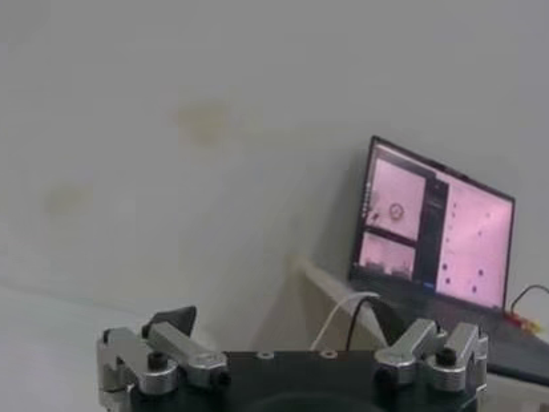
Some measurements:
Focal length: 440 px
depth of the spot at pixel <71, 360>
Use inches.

about 18.8 inches

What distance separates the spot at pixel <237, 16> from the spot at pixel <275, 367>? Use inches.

about 25.7 inches

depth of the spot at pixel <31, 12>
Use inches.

about 23.8 inches

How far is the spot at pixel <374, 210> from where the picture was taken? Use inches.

about 29.6 inches

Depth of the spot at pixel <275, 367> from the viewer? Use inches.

about 6.2 inches

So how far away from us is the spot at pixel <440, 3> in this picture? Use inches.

about 32.5 inches

